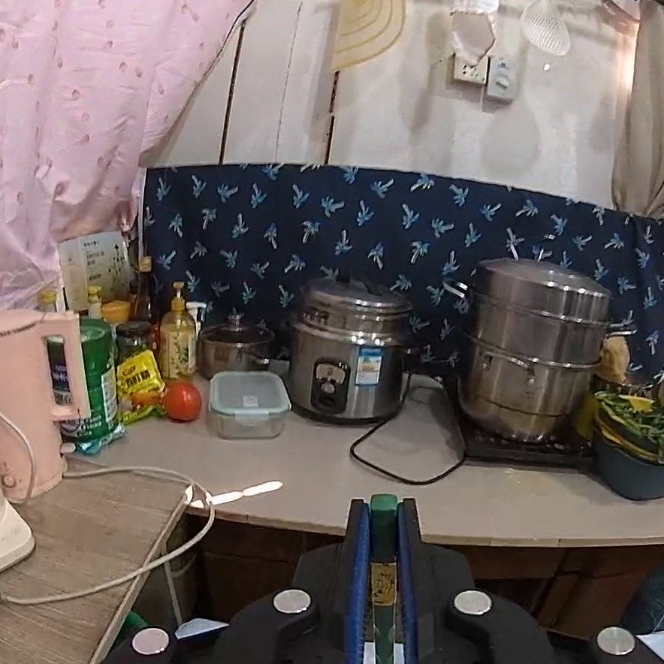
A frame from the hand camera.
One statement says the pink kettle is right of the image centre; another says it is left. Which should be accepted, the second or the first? The second
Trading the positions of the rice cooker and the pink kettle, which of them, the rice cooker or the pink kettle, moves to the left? The rice cooker
